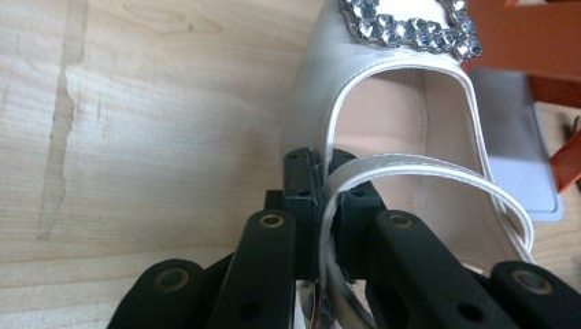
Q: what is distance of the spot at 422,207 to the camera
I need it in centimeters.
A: Roughly 16.3 centimeters.
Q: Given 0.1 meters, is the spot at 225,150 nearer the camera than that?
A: No.
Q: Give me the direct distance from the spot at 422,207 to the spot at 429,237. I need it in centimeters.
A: Roughly 10.5 centimeters.
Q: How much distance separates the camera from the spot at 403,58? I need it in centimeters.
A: Roughly 12.3 centimeters.
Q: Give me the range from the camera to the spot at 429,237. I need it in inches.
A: Roughly 2.6 inches.
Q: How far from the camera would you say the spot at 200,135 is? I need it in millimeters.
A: Roughly 185 millimeters.
